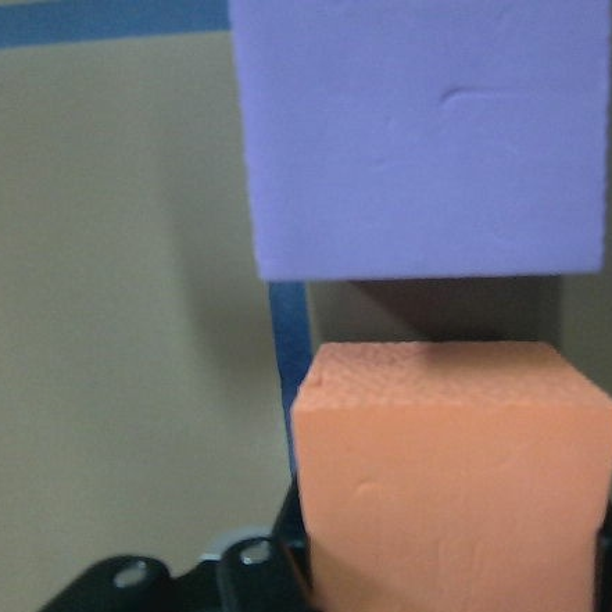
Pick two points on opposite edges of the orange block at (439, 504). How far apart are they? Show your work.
Real size ≈ 5.6 cm
Edges: (301, 504), (605, 504)
Size in the image = 605 − 301 = 304 px
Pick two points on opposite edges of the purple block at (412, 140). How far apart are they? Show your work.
Real size ≈ 5.9 cm
Edges: (243, 140), (607, 140)
Size in the image = 607 − 243 = 364 px
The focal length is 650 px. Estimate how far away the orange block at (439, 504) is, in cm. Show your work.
Distance = focal length × real size / size in the image = 650 × 5.6 / 304 = 12.0 cm
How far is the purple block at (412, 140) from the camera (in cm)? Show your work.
Distance = focal length × real size / size in the image = 650 × 5.9 / 364 = 10.5 cm
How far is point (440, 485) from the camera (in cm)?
12.0
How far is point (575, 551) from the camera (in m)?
0.108
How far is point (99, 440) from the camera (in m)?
0.185
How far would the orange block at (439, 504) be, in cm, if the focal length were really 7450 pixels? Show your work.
Distance = focal length × real size / size in the image = 7450 × 5.6 / 304 = 137.2 cm
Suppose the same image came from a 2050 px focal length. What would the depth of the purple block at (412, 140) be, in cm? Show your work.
Distance = focal length × real size / size in the image = 2050 × 5.9 / 364 = 33.2 cm
